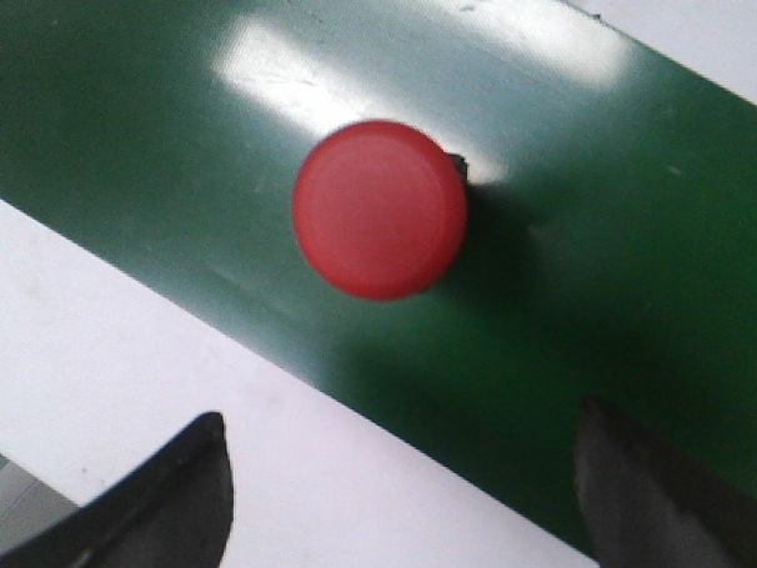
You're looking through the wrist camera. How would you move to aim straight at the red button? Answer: You point straight at the red button after moving 6mm left and 45mm up.
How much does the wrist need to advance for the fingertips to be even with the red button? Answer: The forward distance from the fingertips along the approach axis to the red button is 9mm.
